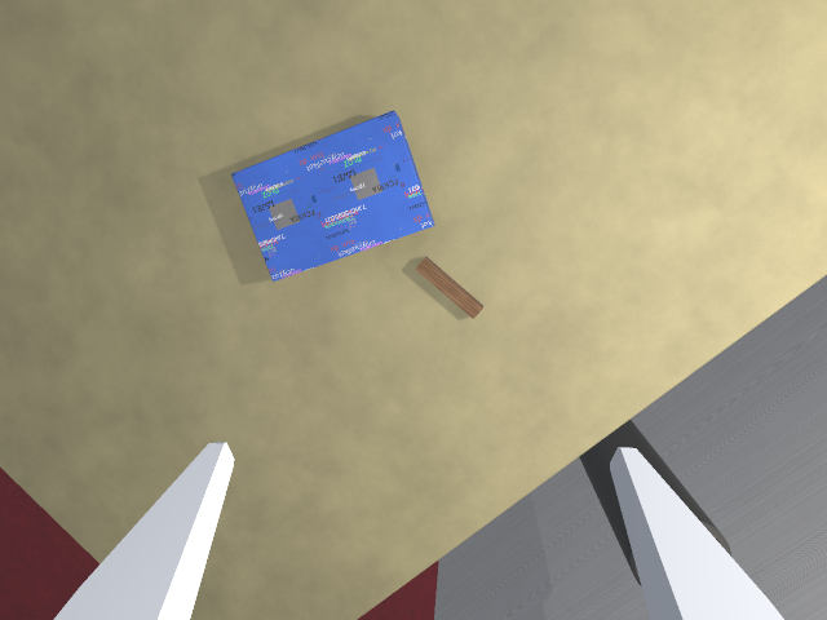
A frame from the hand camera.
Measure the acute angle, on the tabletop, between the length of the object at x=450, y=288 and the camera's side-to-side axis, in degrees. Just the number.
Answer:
40
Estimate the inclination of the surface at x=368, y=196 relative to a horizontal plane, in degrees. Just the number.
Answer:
0
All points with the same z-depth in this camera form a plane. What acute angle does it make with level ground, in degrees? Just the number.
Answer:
13
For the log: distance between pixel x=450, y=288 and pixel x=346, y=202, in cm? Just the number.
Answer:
12
